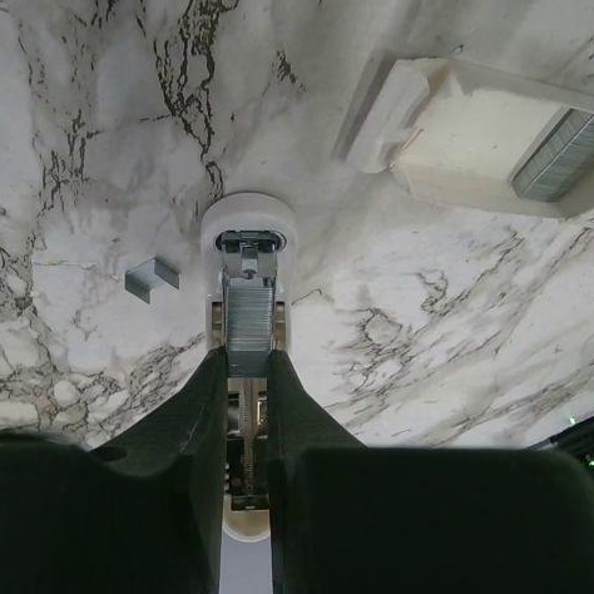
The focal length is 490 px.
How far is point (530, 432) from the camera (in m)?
0.354
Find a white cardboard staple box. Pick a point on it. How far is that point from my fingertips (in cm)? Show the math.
Where the fingertips would meet: at (250, 361), depth: about 14.9 cm
White cardboard staple box: at (456, 127), depth: about 12.1 cm
Ahead = object depth - fingertip depth = 12.1 - 14.9 = -2.8 cm
Right of the fingertips: about 5.2 cm
Down from the fingertips: about -6.2 cm
Total distance = sqrt(ahead^2 + right^2 + down^2) = sqrt((-2.8)^2 + 5.2^2 + (-6.2)^2) = 8.6 cm
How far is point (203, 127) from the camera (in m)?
0.114
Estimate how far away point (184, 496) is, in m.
0.071
